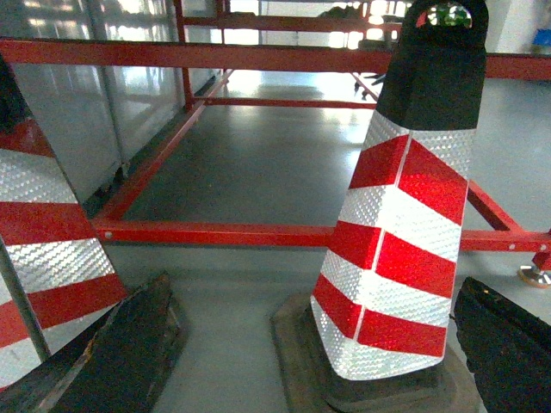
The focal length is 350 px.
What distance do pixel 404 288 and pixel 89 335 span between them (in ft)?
1.655

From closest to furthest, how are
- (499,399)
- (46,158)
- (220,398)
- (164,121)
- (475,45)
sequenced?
(499,399), (475,45), (46,158), (220,398), (164,121)

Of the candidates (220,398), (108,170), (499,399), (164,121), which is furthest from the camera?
(164,121)

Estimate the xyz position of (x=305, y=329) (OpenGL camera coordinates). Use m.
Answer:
(0.047, -0.246, -0.746)

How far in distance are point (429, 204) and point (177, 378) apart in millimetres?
561

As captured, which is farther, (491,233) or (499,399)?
(491,233)

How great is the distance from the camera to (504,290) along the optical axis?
91.1 cm

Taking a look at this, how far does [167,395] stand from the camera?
2.112 feet

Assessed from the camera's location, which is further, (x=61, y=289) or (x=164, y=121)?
(x=164, y=121)

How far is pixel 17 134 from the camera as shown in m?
0.432

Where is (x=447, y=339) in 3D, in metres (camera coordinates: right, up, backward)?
(0.364, -0.278, -0.769)

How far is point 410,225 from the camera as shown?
47.2 cm

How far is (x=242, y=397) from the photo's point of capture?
0.649 meters

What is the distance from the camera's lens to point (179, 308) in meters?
0.829

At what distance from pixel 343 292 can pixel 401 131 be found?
280 mm

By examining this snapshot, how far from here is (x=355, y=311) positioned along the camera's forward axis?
1.771 feet

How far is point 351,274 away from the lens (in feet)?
1.791

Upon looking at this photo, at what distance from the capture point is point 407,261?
498 mm

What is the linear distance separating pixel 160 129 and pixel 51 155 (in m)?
1.238

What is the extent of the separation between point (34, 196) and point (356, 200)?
17.62 inches

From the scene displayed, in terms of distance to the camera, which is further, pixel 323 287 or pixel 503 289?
pixel 503 289

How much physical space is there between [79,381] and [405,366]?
0.621m

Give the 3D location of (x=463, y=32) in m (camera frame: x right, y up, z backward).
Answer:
(0.207, 0.210, -0.397)
